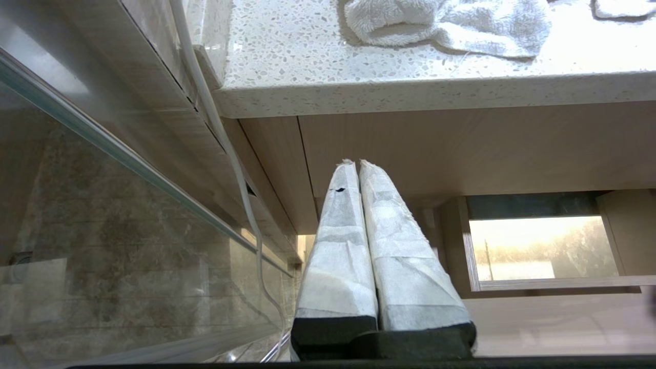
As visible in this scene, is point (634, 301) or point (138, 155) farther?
point (634, 301)

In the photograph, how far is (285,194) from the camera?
0.543 m

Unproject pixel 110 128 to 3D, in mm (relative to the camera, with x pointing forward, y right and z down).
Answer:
(193, -123, -39)

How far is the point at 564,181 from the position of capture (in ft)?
1.777

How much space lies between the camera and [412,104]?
0.265 metres

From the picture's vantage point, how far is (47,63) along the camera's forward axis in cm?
15.1

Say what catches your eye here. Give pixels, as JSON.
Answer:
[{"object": "drawer", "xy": [558, 282]}]

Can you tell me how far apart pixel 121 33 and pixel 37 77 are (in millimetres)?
42

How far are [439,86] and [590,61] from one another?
11.8 cm

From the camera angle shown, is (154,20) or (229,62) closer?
(154,20)

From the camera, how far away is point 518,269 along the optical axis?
1000 mm

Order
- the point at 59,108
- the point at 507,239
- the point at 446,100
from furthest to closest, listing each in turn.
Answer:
the point at 507,239 > the point at 446,100 > the point at 59,108

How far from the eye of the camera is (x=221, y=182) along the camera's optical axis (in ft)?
1.164

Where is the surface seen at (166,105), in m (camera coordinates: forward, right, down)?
(0.221, -0.104, -0.060)

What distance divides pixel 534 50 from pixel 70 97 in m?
0.300

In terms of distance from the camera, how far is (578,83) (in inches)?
9.89

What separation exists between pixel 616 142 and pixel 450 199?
347 mm

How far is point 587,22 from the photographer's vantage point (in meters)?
0.260
